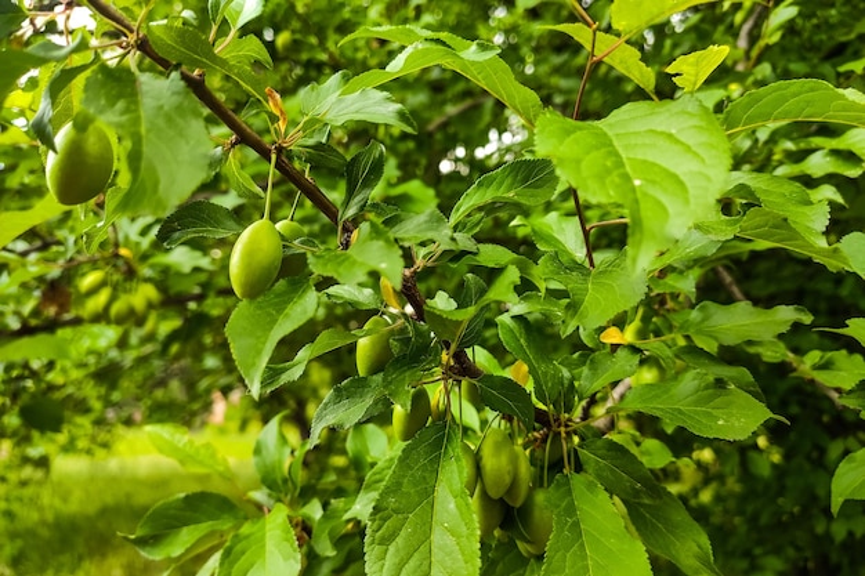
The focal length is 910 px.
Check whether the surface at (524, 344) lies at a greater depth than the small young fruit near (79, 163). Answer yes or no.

Yes

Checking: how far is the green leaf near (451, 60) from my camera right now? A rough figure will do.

30 centimetres

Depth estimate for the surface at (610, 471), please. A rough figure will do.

36 centimetres

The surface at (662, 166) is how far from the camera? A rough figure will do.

24 centimetres

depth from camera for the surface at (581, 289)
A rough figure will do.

33 centimetres

